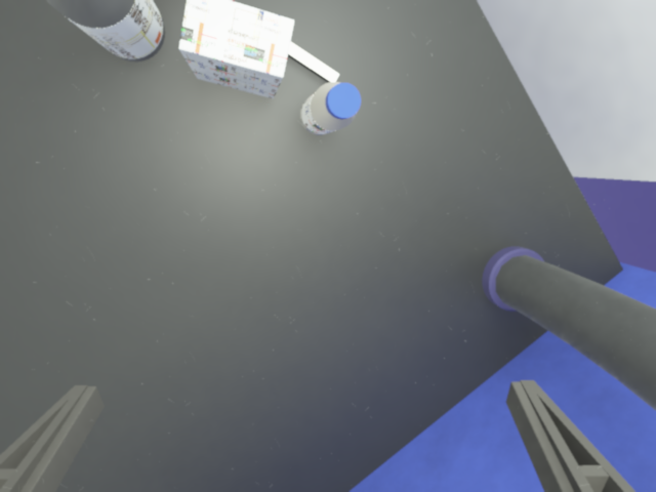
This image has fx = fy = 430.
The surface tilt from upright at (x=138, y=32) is 0°.
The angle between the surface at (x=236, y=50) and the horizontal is 0°.
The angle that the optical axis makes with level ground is 74°.
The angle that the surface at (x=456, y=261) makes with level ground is 0°.
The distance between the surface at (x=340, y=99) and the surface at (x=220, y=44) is 4 inches.
